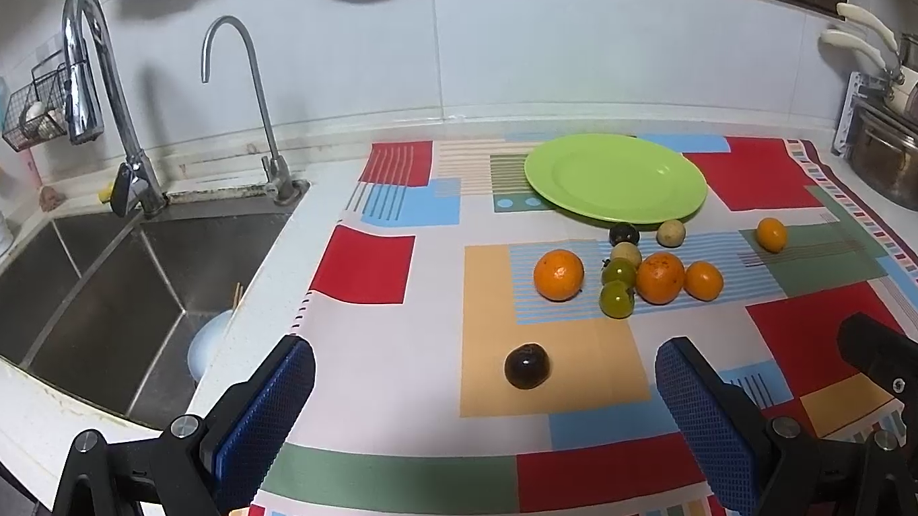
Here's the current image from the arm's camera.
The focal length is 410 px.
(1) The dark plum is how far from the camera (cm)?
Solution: 25.0
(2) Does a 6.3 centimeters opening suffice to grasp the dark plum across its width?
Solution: Yes
